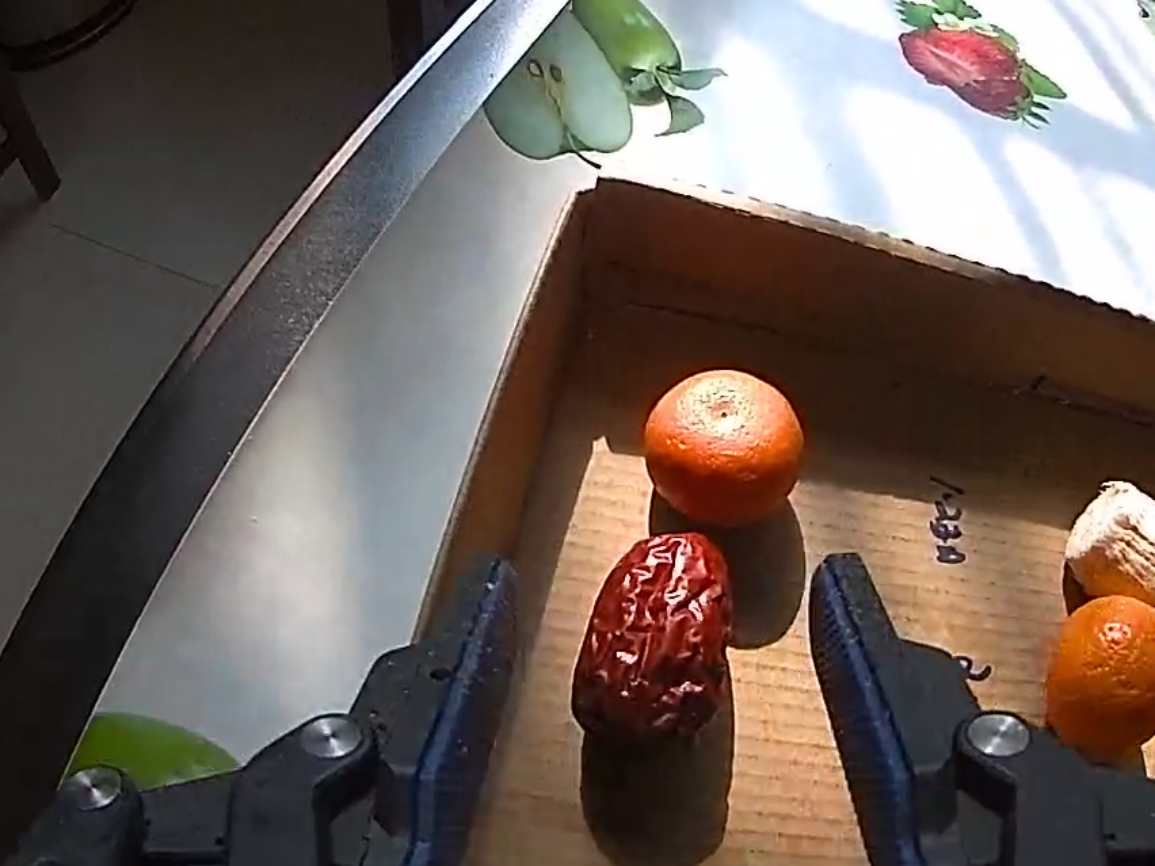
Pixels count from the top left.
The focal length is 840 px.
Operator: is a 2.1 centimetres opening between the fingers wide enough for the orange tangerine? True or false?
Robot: False.
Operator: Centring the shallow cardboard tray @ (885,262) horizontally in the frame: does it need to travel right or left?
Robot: Left.
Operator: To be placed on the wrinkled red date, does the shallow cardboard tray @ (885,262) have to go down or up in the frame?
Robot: Down.
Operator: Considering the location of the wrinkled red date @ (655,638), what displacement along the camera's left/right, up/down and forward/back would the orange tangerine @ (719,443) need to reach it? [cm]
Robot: 1.2 centimetres to the left, 3.3 centimetres down, 2.3 centimetres back.
